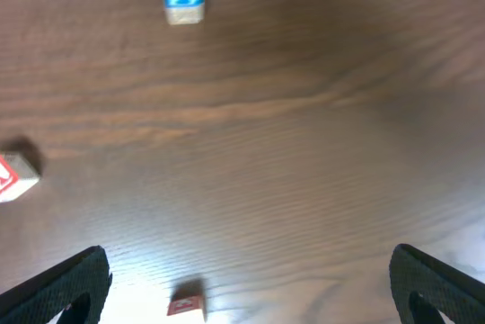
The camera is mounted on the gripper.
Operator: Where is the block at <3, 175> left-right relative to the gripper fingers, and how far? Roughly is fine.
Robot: 8 inches left.
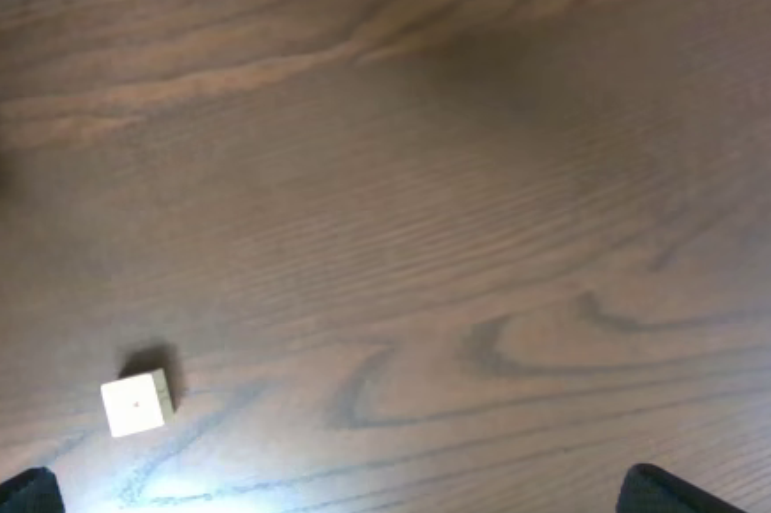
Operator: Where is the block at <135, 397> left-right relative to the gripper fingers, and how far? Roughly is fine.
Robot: 4 inches left.
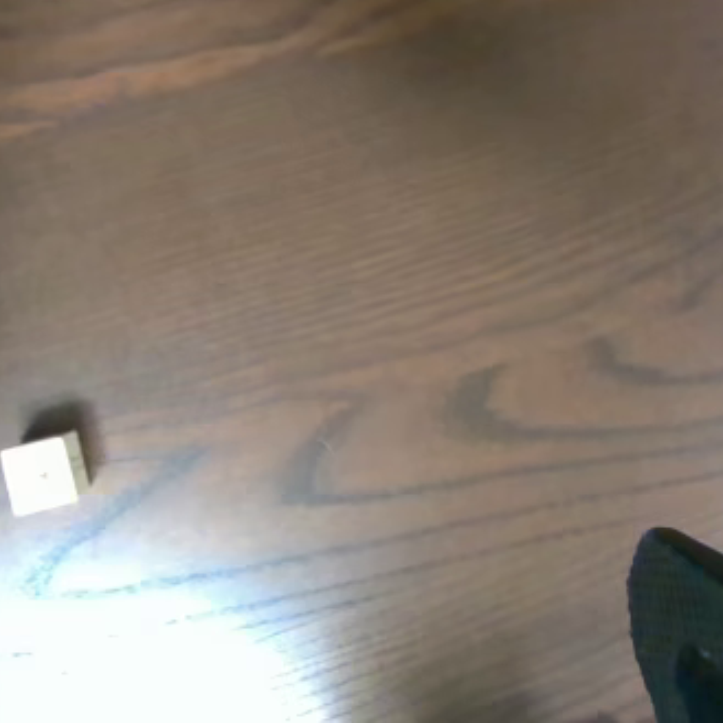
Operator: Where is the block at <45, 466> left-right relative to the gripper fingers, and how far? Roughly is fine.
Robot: 4 inches left.
